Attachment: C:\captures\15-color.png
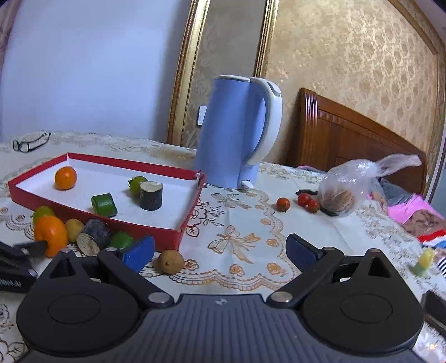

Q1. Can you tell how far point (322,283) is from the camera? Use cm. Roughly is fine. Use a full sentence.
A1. Looking through the camera, point (322,283) is about 7 cm away.

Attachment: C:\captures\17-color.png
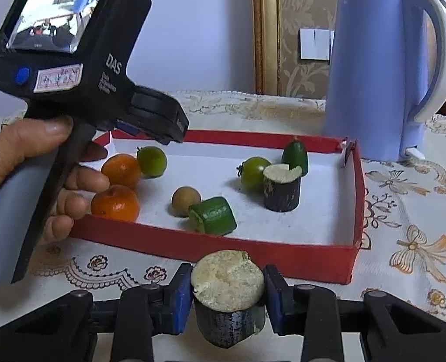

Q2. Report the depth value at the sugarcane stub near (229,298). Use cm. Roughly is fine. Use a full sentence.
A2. The estimated depth of the sugarcane stub near (229,298) from the camera is 12 cm.

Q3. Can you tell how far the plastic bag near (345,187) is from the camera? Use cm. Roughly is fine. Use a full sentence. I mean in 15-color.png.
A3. The scene depth at the plastic bag near (345,187) is 35 cm.

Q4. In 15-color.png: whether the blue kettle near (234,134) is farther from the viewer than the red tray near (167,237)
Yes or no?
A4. Yes.

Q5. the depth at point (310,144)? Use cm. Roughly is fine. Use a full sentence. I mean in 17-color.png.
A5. The z-distance from the camera to point (310,144) is 36 cm.

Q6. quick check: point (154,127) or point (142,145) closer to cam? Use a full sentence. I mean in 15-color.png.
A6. Of the two, point (154,127) and point (142,145), the one nearest the camera is point (142,145).

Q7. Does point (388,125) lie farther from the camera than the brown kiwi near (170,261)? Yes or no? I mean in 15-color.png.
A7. Yes.

